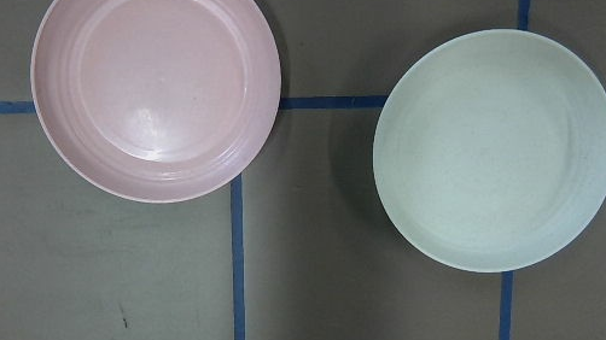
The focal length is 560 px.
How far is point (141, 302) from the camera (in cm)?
50.7
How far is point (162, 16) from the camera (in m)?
0.46
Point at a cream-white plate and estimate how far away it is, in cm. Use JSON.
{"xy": [493, 148], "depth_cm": 48.0}
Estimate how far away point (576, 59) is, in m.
0.45
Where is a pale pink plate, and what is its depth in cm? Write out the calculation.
Location: (155, 75)
Edges: (30, 77), (280, 77)
Size in pixels = 280 - 30 = 250 px
Real size ~ 20.3 cm
Depth = focal length * real size / size in pixels = 560 * 20.3 / 250 = 45.5 cm
